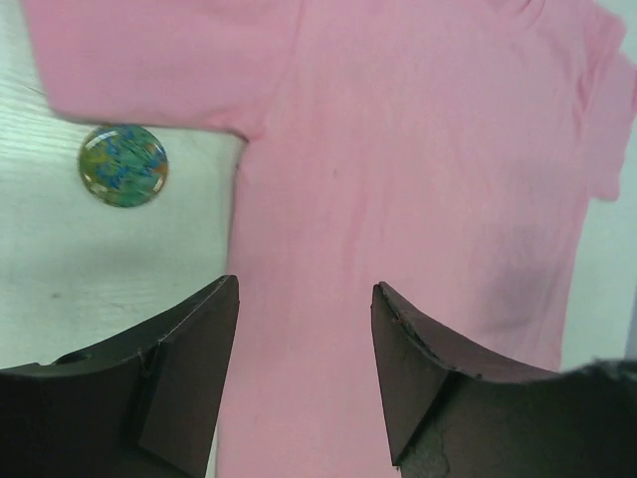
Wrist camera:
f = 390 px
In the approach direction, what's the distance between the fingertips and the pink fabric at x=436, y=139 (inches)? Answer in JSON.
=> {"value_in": 7.7}
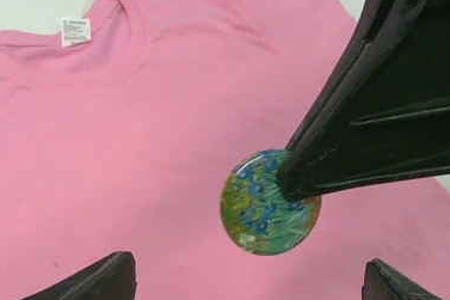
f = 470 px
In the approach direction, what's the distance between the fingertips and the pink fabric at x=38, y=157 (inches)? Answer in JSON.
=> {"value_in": 9.3}
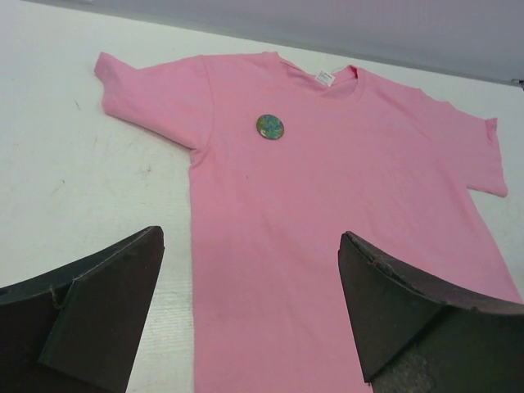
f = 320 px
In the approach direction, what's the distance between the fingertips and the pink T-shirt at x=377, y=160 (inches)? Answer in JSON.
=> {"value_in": 11.6}
